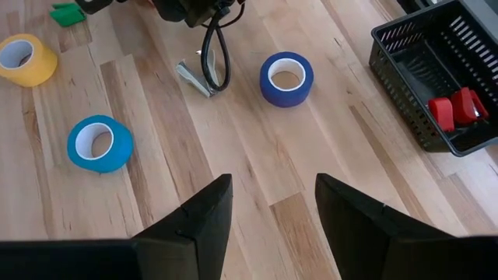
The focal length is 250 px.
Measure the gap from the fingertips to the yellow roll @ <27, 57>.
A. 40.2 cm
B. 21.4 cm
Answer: A. 40.2 cm
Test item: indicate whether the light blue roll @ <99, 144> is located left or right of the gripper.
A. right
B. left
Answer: B. left
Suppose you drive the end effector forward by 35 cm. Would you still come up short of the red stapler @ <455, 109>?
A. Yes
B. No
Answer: B. No
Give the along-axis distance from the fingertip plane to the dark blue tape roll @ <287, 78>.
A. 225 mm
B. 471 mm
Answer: A. 225 mm
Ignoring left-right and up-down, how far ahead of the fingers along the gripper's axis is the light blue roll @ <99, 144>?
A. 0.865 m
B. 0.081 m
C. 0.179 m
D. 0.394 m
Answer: C. 0.179 m
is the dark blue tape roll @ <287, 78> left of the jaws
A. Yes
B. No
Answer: B. No
